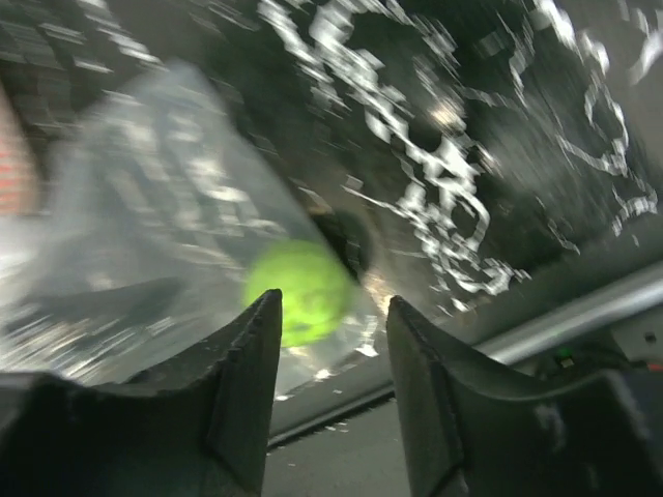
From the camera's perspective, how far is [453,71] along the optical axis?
248 millimetres

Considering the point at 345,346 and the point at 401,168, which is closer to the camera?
the point at 401,168

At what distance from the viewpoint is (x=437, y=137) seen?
0.263 m

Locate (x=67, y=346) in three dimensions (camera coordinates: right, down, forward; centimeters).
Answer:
(-17.4, 6.1, 26.1)

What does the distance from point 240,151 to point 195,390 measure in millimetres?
264

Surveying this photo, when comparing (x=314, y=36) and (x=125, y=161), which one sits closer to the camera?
(x=314, y=36)

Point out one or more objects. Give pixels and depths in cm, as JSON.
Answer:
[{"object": "bag", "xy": [146, 207], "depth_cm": 34.8}]

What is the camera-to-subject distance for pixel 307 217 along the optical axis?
308mm

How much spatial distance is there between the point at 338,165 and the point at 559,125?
14.1 centimetres

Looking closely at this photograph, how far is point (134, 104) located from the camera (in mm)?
318

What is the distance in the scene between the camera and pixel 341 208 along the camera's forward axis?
0.298 m

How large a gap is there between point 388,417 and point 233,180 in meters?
0.236

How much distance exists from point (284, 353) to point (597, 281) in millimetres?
247

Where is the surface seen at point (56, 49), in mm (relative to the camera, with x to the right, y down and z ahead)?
(-224, -164, 322)

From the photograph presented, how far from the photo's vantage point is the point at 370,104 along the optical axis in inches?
10.55

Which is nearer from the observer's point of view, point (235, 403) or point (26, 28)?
point (235, 403)

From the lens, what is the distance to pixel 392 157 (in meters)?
0.276

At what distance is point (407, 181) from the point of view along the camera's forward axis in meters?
0.278
